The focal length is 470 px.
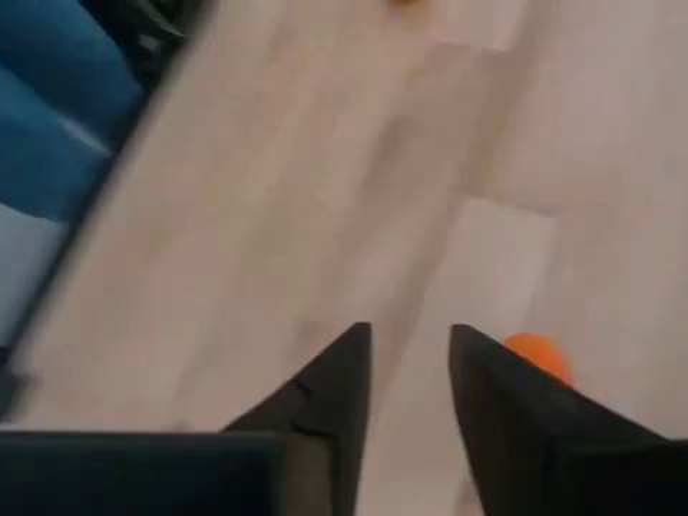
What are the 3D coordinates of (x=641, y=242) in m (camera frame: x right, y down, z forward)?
(0.121, -0.006, 0.181)

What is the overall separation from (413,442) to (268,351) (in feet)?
0.255

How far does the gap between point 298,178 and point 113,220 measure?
11.6cm

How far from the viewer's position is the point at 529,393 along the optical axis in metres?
0.069

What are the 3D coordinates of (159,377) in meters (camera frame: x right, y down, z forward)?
(-0.090, 0.059, 0.236)

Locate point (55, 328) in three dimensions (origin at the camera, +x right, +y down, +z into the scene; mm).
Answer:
(-159, 39, 268)

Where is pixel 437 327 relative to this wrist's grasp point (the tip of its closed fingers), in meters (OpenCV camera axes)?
(0.023, 0.011, 0.090)

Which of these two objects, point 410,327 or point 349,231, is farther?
point 349,231

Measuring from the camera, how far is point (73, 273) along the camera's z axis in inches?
10.85

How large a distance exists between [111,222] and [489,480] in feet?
0.859

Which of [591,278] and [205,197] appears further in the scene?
[205,197]

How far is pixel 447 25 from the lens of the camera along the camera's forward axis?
0.243m

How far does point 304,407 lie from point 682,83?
0.733ft

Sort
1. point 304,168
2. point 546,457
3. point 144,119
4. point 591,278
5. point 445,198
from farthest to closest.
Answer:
point 144,119 → point 304,168 → point 445,198 → point 591,278 → point 546,457

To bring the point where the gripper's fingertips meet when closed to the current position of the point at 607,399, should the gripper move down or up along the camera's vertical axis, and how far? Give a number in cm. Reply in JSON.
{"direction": "down", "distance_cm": 3.4}

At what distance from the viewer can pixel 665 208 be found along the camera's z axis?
0.181 m

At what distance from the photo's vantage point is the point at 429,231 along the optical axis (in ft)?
0.696

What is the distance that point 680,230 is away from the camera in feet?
0.581

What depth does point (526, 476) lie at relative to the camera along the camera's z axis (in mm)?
64

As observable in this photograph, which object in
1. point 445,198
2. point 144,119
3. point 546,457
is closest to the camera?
point 546,457

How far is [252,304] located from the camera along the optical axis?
0.231 metres

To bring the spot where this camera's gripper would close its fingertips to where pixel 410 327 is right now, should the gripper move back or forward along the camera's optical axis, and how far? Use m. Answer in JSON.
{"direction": "forward", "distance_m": 0.094}

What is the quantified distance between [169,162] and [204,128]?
0.028 metres

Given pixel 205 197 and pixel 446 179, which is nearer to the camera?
pixel 446 179

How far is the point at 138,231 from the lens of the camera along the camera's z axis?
0.883ft

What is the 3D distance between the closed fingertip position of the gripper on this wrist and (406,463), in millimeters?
101

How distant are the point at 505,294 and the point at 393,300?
48mm
